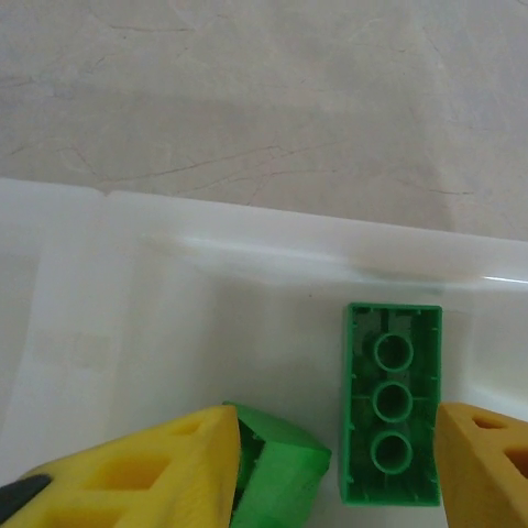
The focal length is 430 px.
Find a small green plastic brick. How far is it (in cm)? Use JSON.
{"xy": [394, 340], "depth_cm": 14.2}
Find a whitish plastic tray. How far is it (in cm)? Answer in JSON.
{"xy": [140, 310], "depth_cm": 9.2}
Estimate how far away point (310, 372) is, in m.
0.163
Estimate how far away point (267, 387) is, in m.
0.162
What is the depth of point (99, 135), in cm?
17.9
